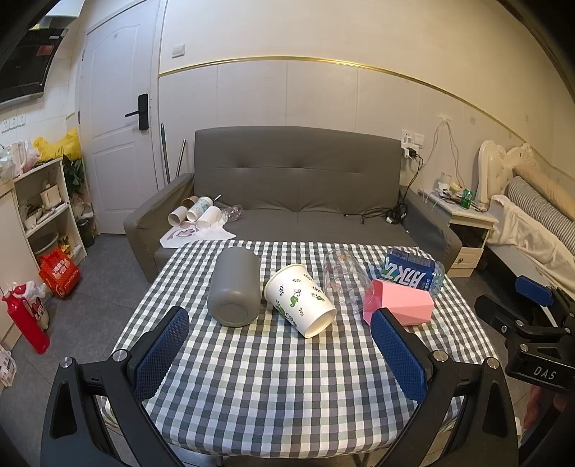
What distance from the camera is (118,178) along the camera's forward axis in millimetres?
1285

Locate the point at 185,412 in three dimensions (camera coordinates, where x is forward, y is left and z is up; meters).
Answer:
(0.170, 0.100, -0.176)

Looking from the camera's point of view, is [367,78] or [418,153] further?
[418,153]

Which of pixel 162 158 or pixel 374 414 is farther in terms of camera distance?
pixel 162 158

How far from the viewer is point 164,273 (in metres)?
0.37

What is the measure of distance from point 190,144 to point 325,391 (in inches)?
53.94

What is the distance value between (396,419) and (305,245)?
0.37 meters

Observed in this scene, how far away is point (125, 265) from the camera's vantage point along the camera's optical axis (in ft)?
4.01

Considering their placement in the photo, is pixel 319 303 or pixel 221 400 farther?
pixel 319 303

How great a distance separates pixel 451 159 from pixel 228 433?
168.8cm

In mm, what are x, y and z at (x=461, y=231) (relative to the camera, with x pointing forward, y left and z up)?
(1023, -1123, 90)

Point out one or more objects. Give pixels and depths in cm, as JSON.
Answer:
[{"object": "grey cup", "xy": [235, 287], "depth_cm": 26.3}, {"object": "checkered tabletop", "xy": [272, 388], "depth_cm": 20.9}, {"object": "paper cup", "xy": [299, 300], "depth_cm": 26.0}]

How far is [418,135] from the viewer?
3.382ft

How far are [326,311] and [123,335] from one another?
0.940 ft

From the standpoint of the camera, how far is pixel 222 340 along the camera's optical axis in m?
0.26

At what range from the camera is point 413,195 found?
1.04 m

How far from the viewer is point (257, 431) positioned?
162 mm

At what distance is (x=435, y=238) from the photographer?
782 mm
